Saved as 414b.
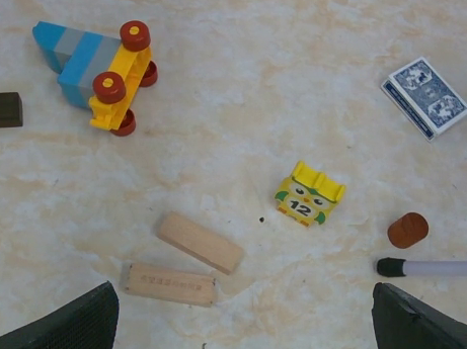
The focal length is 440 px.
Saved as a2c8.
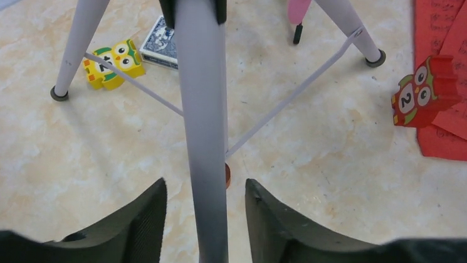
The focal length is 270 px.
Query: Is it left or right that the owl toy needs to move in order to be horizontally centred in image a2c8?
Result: left
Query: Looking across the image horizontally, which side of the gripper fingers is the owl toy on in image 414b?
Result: right
